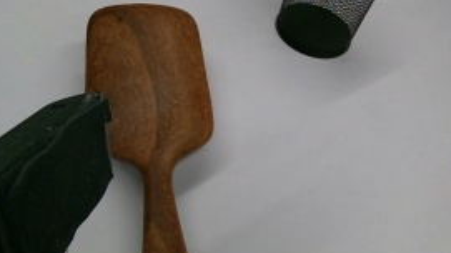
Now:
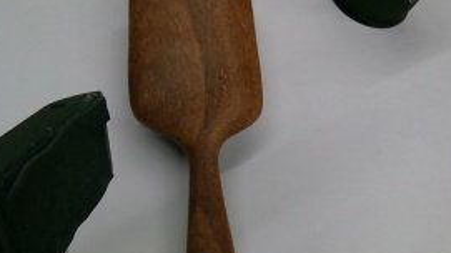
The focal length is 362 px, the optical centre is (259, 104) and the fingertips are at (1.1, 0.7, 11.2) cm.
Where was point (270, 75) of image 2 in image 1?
[222, 104]
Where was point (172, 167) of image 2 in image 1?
[128, 192]
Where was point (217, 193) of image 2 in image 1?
[170, 209]
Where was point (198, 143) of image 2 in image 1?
[151, 163]
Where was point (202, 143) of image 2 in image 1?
[155, 163]
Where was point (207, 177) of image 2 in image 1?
[160, 194]
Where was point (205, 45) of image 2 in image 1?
[156, 76]
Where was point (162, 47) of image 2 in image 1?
[115, 80]
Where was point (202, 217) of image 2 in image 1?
[155, 232]
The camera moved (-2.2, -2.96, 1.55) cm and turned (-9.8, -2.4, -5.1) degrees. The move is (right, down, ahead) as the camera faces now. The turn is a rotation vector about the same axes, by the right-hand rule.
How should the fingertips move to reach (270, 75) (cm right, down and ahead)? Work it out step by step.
In image 1: (222, 104)
Lens distortion: small
With the camera's turn undone = (222, 104) rotated by (9.8, 2.4, 5.1) degrees = (240, 39)
Parallax in y = 39 - 75 = -36 px
Pixels from centre = 39 - 104 = -65 px
Depth = (focal length * move down - pixels from centre * move ahead) / parallax = (362 * (-2.96) - (-65) * 1.55) / (-36) = (-1071.52 - (-100.75)) / (-36) = -970.77 / (-36) = 27.0 cm
Right of the camera = (x - centre x) * depth / focal length = (270 - 259) * 27.0 / 362 = 0.8 cm
Down from the camera = (y - centre y) * depth / focal length = (75 - 104) * 27.0 / 362 = -2.2 cm
From the fingertips = (right, down, depth) - fingertips = (0.8, -2.2, 27.0) - (1.1, 0.7, 11.2) = (-0.3, -2.9, 15.8) cm
If I closed now, would that point be between the fingertips? no
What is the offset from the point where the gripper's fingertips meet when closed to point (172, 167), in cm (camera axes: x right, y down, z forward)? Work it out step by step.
In image 1: (128, 192)
Lens distortion: small
With the camera's turn undone = (128, 192) rotated by (9.8, 2.4, 5.1) degrees = (143, 117)
Parallax in y = 117 - 167 = -50 px
Pixels from centre = 117 - 104 = 13 px
Depth = (focal length * move down - pixels from centre * move ahead) / parallax = (362 * (-2.96) - 13 * 1.55) / (-50) = (-1071.52 - 20.15) / (-50) = -1091.67 / (-50) = 21.8 cm
Right of the camera = (x - centre x) * depth / focal length = (172 - 259) * 21.8 / 362 = -5.2 cm
Down from the camera = (y - centre y) * depth / focal length = (167 - 104) * 21.8 / 362 = 3.8 cm
From the fingertips = (right, down, depth) - fingertips = (-5.2, 3.8, 21.8) - (1.1, 0.7, 11.2) = (-6.3, 3.1, 10.6) cm
If I closed now, would that point be between the fingertips? no
